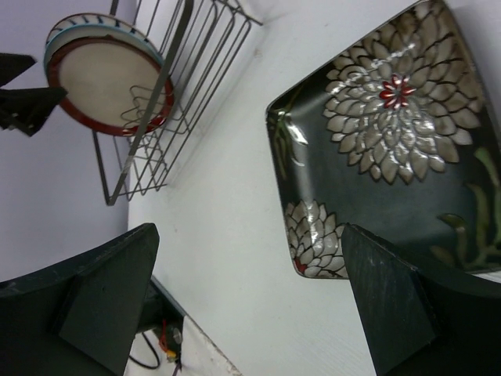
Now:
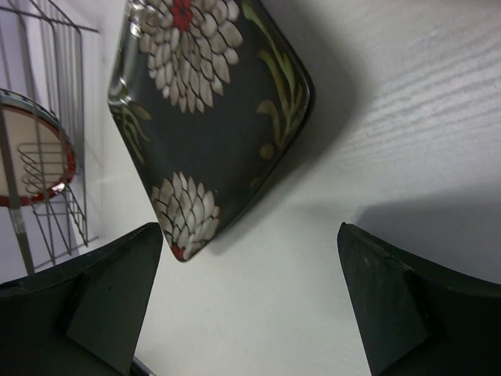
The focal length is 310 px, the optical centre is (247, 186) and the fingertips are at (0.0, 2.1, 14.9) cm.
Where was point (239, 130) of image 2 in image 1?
[413, 217]
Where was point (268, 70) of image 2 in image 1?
[475, 202]
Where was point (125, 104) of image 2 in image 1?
[281, 118]
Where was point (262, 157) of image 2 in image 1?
[435, 256]
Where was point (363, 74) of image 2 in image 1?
out of view
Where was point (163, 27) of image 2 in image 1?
[365, 88]
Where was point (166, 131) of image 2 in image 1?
[320, 164]
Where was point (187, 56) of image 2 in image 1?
[382, 129]
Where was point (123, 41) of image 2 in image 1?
[311, 76]
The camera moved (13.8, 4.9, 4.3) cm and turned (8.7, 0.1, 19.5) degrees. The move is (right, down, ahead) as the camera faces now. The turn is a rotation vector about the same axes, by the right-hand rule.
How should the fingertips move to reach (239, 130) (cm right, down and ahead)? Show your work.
Match in image 1: (413, 217)
Lens distortion: small
With the camera's turn undone = (413, 217) rotated by (-8.7, -0.1, -19.5) degrees = (423, 206)
Parallax in x = 423 - 239 = 184 px
Pixels from centre = 423 - 247 = 176 px
Depth = (focal length * move right - pixels from centre * move ahead) / parallax = (310 * 13.8 - 176 * 4.3) / 184 = (4278 - 756.8) / 184 = 3521.2 / 184 = 19.1 cm
Right of the camera = (x - centre x) * depth / focal length = (239 - 247) * 19.1 / 310 = -0.5 cm
Down from the camera = (y - centre y) * depth / focal length = (130 - 186) * 19.1 / 310 = -3.5 cm
Offset = (right, down, depth) - fingertips = (-0.5, -3.5, 19.1) - (0.0, 2.1, 14.9) = (-0.5, -5.6, 4.2) cm
Would the fingertips close on that exact spot? no
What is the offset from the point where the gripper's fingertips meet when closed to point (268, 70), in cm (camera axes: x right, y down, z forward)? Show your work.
Match in image 1: (475, 202)
Lens distortion: small
With the camera's turn undone = (475, 202) rotated by (-8.7, -0.1, -19.5) degrees = (474, 171)
Parallax in x = 474 - 268 = 206 px
Pixels from centre = 474 - 247 = 227 px
Depth = (focal length * move right - pixels from centre * move ahead) / parallax = (310 * 13.8 - 227 * 4.3) / 206 = (4278 - 976.1) / 206 = 3301.9 / 206 = 16.0 cm
Right of the camera = (x - centre x) * depth / focal length = (268 - 247) * 16.0 / 310 = 1.1 cm
Down from the camera = (y - centre y) * depth / focal length = (70 - 186) * 16.0 / 310 = -6.0 cm
Offset = (right, down, depth) - fingertips = (1.1, -6.0, 16.0) - (0.0, 2.1, 14.9) = (1.1, -8.1, 1.1) cm
Would the fingertips close on that exact spot? no
